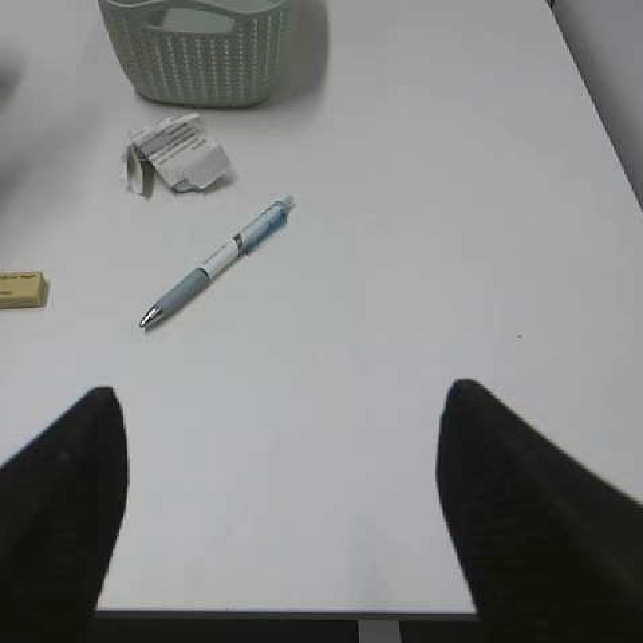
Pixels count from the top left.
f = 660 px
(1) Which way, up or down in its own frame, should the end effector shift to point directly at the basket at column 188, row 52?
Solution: up
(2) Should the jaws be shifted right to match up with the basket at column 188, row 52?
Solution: No
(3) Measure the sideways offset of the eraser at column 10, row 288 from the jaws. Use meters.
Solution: left: 0.164
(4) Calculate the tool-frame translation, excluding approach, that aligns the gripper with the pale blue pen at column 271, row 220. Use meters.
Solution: left: 0.005, down: 0.064
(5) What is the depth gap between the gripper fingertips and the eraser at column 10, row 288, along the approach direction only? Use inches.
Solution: 10.8
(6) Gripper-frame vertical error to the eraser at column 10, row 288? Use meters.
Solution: down: 0.088
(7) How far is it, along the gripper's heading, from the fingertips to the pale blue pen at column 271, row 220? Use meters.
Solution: 0.331
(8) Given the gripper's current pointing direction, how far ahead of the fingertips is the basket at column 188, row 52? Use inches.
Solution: 16.3
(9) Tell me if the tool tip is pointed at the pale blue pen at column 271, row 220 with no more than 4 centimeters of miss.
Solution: No
